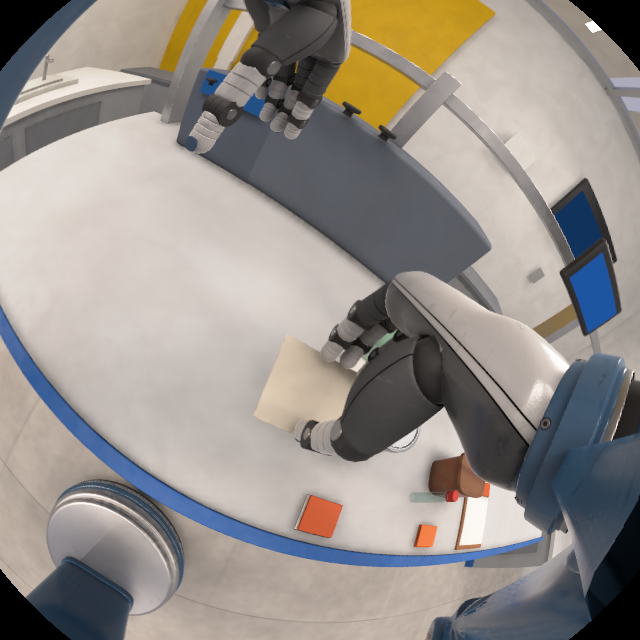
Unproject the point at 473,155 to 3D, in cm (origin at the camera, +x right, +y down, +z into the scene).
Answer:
(178.3, -191.1, 198.7)

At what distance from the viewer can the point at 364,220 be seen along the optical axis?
55.7 cm

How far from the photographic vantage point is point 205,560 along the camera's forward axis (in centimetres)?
64.8

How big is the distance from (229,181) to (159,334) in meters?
0.465

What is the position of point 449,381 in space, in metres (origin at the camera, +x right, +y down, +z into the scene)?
(0.048, 0.023, 0.080)

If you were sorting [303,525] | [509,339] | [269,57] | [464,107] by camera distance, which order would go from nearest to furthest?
[509,339] → [269,57] → [303,525] → [464,107]

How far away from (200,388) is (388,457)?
13.68 inches

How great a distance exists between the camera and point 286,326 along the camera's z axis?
0.426 metres

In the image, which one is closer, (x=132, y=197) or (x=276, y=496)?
(x=276, y=496)

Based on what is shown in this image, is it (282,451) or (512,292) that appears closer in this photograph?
(282,451)

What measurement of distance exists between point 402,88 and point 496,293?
309.3 centimetres

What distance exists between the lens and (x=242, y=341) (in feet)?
1.205

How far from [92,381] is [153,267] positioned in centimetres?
20.9

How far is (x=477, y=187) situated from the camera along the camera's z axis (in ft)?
7.311

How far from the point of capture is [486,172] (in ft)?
6.734

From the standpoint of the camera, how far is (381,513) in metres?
0.325

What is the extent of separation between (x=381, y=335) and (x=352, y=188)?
41.6 centimetres

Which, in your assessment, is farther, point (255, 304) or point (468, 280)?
point (468, 280)

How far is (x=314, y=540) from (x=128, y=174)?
819 mm

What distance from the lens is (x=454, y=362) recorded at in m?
0.080

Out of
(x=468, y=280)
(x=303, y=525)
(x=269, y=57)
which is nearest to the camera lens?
(x=269, y=57)

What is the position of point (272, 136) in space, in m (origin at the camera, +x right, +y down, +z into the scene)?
(-0.114, -0.441, 0.465)

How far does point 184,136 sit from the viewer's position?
0.500 meters
